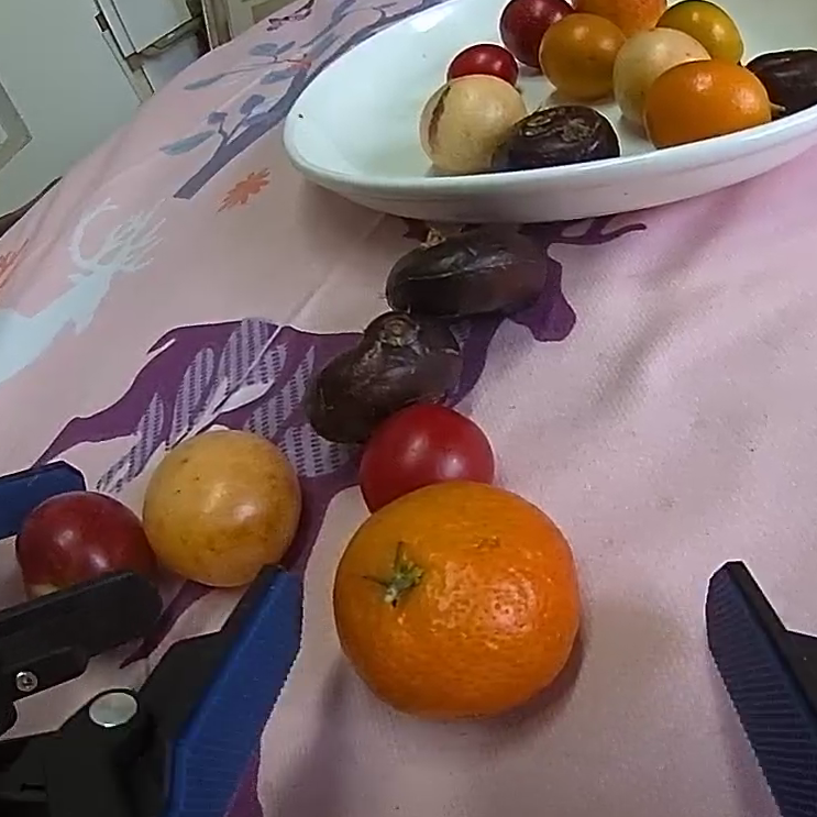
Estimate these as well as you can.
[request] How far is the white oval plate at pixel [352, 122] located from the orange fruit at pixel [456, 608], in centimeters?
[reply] It comes to 25.4cm.
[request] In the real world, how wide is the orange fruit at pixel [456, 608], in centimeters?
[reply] About 4.2cm.
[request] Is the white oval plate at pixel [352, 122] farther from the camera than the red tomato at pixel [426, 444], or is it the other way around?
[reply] Farther: the white oval plate
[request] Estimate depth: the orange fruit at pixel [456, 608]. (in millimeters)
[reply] About 103mm from the camera.
